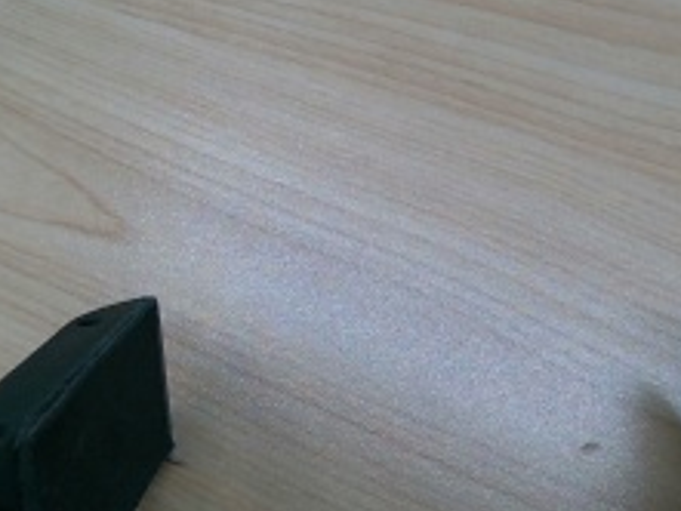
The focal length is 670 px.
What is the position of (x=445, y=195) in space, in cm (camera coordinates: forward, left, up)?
(12.3, -1.9, 1.1)

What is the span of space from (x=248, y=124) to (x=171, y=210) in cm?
2.4

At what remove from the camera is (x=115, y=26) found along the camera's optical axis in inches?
5.92

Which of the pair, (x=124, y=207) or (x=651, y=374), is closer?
(x=651, y=374)

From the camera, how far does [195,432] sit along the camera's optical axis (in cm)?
10.2

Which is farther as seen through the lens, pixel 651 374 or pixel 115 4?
pixel 115 4

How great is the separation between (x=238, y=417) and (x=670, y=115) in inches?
3.97

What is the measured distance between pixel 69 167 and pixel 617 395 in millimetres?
106

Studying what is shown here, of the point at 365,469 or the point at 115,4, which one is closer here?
the point at 365,469

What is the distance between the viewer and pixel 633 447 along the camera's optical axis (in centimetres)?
9.7

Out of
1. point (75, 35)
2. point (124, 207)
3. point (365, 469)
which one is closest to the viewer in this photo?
point (365, 469)

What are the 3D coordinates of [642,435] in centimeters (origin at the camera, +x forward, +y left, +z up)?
(9.8, -4.6, -2.7)

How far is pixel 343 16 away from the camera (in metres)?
0.15

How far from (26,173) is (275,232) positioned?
50 millimetres

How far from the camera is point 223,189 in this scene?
4.96 inches

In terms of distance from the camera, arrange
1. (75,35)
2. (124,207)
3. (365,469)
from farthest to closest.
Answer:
(75,35) > (124,207) > (365,469)

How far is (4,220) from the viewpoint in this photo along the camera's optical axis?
124 mm

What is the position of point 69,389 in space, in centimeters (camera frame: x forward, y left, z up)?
(6.6, 2.6, -1.3)

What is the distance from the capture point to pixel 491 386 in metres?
0.10

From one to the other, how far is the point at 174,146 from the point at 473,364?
0.07 meters

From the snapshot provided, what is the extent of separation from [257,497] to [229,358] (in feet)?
0.07

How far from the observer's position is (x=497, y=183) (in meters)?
0.12

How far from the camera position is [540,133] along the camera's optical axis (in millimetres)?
130
